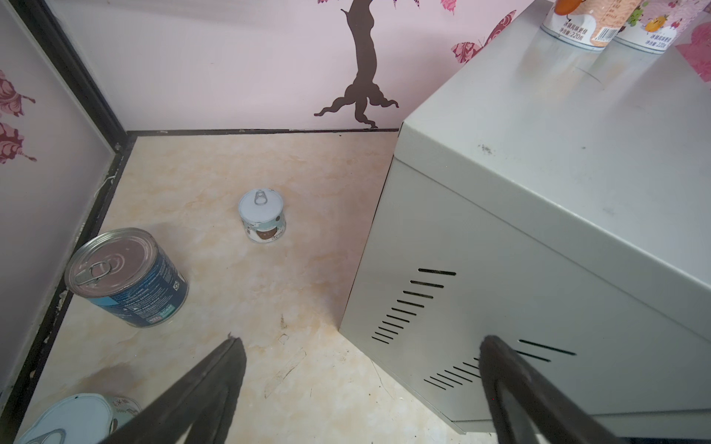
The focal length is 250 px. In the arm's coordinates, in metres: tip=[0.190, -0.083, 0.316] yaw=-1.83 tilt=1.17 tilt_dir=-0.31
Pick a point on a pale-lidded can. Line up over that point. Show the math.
Pale-lidded can: at (69, 419)
Going straight down, the gripper lands at: (327, 414)
Error right in the image ≈ -0.255 m
Error up in the image ≈ -0.007 m
Image right, in the arm's axes = (cos(yaw), sin(yaw)) = (cos(-1.83), sin(-1.83)) = (-0.256, -0.967)
Image up, in the arm's axes = (-sin(yaw), cos(yaw)) = (0.967, -0.256)
Move = error right × image right + error up × image up = -0.255 × (-0.256, -0.967) + (-0.007) × (0.967, -0.256) = (0.059, 0.248) m
Goal = tip + move = (0.190, -0.083) + (0.059, 0.248) = (0.249, 0.165) m
Distance to move = √(0.059² + 0.248²) = 0.255 m
Lined up before moving (within 0.02 m)? 0.255 ≥ 0.02, so no
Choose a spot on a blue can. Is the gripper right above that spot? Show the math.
Blue can: at (127, 276)
Going straight down, the gripper lands at: (327, 414)
Error right in the image ≈ -0.245 m
Error up in the image ≈ 0.112 m
Image right, in the arm's axes = (cos(yaw), sin(yaw)) = (cos(-1.83), sin(-1.83)) = (-0.256, -0.967)
Image up, in the arm's axes = (-sin(yaw), cos(yaw)) = (0.967, -0.256)
Move = error right × image right + error up × image up = -0.245 × (-0.256, -0.967) + 0.112 × (0.967, -0.256) = (0.171, 0.208) m
Goal = tip + move = (0.190, -0.083) + (0.171, 0.208) = (0.361, 0.125) m
Distance to move = √(0.171² + 0.208²) = 0.269 m
Lined up (within 0.02 m)? 0.269 ≥ 0.02, so no
